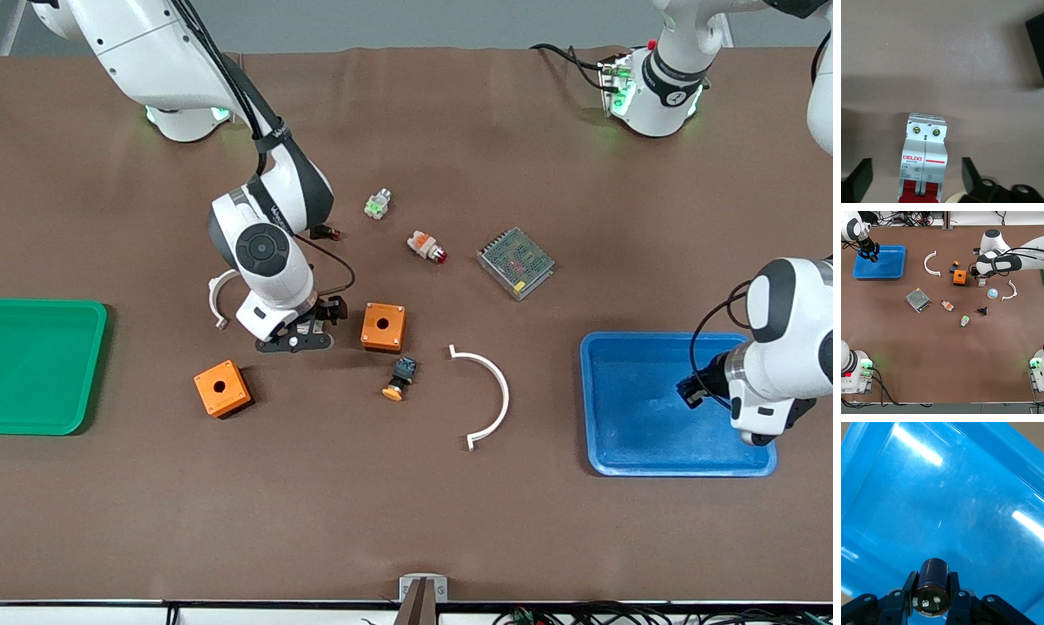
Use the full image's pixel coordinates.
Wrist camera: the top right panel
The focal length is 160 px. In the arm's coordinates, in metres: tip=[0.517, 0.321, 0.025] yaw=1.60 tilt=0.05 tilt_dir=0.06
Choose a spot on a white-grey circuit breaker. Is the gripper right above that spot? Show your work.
White-grey circuit breaker: pixel (924, 152)
Going straight down, the gripper lands at: (917, 161)
Offset right in the image ≈ 0.008 m
Offset up in the image ≈ 0.025 m
Image right, in the arm's axes = (cos(yaw), sin(yaw)) = (cos(1.60), sin(1.60)) = (-0.029, 1.000)
Image up, in the arm's axes = (-sin(yaw), cos(yaw)) = (-1.000, -0.029)
Move = offset right × image right + offset up × image up = 0.008 × (-0.029, 1.000) + 0.025 × (-1.000, -0.029) = (-0.025, 0.007) m
Goal = tip + move = (0.517, 0.321) + (-0.025, 0.007) = (0.492, 0.328) m
Distance to move = √((-0.025)² + 0.007²) = 0.026 m
Lined up (within 0.02 m)? 0.026 ≥ 0.02, so no
